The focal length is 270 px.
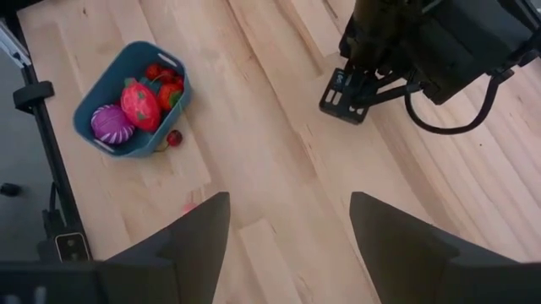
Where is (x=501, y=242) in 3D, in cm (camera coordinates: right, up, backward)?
(31.6, -12.1, -36.7)

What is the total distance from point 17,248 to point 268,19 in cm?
141.4

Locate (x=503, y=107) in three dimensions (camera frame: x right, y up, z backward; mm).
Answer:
(349, 69, -403)

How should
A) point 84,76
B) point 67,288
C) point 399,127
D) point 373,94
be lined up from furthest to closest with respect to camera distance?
1. point 84,76
2. point 399,127
3. point 373,94
4. point 67,288

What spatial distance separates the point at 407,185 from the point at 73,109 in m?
0.517

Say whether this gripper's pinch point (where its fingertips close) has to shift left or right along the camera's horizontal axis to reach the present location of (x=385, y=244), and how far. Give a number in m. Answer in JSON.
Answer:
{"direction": "right", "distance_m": 0.024}

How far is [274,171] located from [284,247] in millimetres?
106

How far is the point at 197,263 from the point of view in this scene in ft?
0.228

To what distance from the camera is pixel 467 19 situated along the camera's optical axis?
0.190 meters

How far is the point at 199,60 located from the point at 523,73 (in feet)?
1.630

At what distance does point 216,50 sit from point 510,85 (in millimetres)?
452

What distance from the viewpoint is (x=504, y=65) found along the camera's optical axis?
0.192 m

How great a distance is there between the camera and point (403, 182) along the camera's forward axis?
1.272ft

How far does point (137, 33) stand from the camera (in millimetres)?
448

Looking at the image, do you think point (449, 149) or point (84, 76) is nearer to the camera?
point (449, 149)

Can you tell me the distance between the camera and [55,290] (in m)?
0.035

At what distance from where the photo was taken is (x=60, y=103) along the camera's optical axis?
42.9 cm

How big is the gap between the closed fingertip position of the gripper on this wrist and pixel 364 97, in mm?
242

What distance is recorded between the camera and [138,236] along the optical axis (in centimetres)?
38.6

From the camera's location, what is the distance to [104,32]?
1.479 feet

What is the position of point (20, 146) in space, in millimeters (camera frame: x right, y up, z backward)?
(-1130, 34, -1236)

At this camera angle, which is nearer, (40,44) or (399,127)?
(399,127)

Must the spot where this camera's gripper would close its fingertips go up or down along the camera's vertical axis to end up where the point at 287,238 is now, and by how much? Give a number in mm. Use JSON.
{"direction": "down", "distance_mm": 99}

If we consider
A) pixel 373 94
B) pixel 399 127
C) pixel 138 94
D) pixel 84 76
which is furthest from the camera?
pixel 84 76

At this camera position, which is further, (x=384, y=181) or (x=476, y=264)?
(x=384, y=181)

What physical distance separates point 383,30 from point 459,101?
247 mm

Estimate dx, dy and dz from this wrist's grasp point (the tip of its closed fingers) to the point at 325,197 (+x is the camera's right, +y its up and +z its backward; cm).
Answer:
(6.9, -4.3, -27.8)
